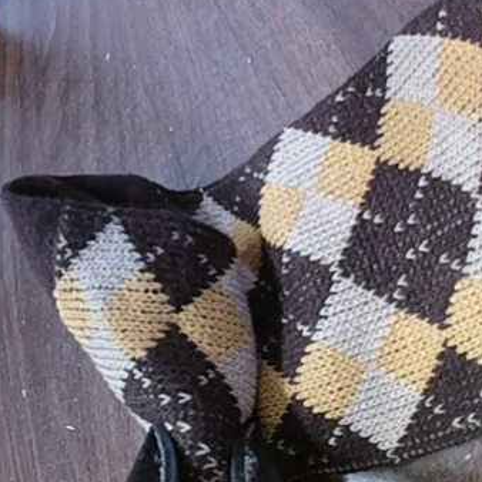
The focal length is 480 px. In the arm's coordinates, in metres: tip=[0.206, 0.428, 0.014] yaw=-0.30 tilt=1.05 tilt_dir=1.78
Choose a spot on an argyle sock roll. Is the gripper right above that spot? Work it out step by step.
Argyle sock roll: pixel (418, 273)
Spot straight below the gripper: (207, 444)
Gap right in the image ≈ 0.046 m
Gap up in the image ≈ 0.029 m
Image right, in the arm's axes = (cos(yaw), sin(yaw)) = (cos(-0.30), sin(-0.30)) = (0.955, -0.296)
Image up, in the arm's axes = (-sin(yaw), cos(yaw)) = (0.296, 0.955)
Move = gap right × image right + gap up × image up = 0.046 × (0.955, -0.296) + 0.029 × (0.296, 0.955) = (0.053, 0.014) m
Target = tip + move = (0.206, 0.428) + (0.053, 0.014) = (0.259, 0.442) m
Distance to move = √(0.053² + 0.014²) = 0.055 m
Lined up (within 0.02 m)? 0.055 ≥ 0.02, so no
